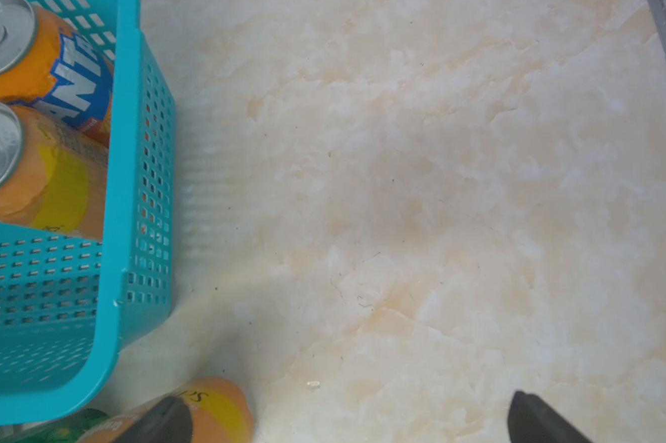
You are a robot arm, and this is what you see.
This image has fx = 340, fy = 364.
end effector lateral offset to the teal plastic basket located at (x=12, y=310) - left: 29 centimeters
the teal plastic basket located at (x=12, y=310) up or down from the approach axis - down
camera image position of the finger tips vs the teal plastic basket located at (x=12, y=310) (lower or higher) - lower
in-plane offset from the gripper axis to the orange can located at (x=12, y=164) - left: 18 centimeters and up: 3 centimeters
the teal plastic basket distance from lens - 28 centimeters
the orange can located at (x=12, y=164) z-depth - 18 centimeters
